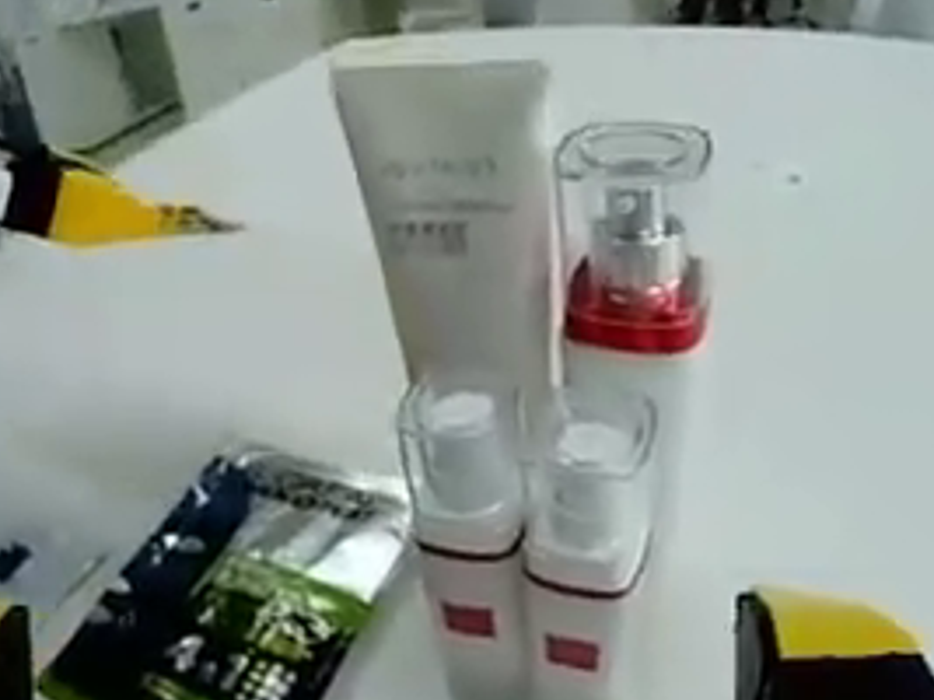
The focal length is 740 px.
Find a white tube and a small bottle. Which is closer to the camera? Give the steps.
White tube: at (449, 141), depth ≈ 19.1 cm
Small bottle: at (456, 421), depth ≈ 17.0 cm
Depths: 17.0 < 19.1
Closer: small bottle
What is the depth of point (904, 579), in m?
0.213
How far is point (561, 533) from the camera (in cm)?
16.0
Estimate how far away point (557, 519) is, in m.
0.159
